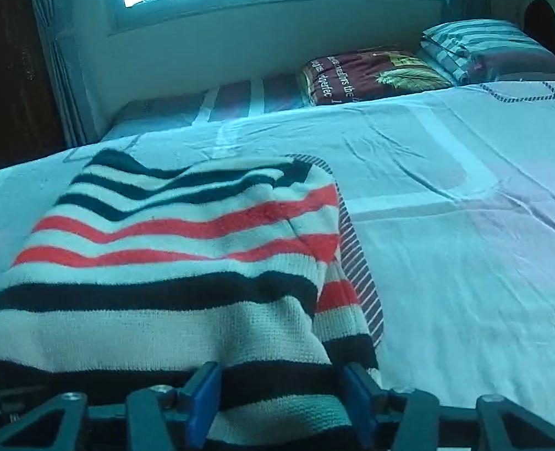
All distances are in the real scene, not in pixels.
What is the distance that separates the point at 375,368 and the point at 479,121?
36.0 centimetres

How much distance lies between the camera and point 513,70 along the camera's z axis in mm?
1158

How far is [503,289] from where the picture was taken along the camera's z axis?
0.216 meters

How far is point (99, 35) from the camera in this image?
64.94 inches

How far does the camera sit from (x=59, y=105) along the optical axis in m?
1.692

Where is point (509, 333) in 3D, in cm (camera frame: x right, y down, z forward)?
(12.4, 5.5, 18.9)

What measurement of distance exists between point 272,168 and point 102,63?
1812 mm

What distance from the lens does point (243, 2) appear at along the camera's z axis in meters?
1.679

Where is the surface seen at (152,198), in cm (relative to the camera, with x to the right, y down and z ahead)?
(-8.9, -2.1, 28.4)

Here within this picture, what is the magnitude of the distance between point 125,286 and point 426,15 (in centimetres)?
199.3

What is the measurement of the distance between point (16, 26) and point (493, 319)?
2206 mm

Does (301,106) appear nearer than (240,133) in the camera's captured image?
No

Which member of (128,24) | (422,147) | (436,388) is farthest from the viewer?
(128,24)

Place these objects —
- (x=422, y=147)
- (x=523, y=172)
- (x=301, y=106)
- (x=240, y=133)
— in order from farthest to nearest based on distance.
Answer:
(x=301, y=106)
(x=240, y=133)
(x=422, y=147)
(x=523, y=172)

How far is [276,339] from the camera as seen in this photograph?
15.3 cm

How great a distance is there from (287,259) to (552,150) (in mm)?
332

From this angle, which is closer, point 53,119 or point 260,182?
point 260,182

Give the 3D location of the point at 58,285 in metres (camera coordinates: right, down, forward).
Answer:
(-0.117, 0.028, 0.194)

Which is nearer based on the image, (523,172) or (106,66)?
(523,172)

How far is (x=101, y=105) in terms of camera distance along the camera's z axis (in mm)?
1788

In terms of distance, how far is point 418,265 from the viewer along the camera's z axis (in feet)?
0.797

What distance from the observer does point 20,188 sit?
44.2 cm

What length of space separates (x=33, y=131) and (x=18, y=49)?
0.451 meters
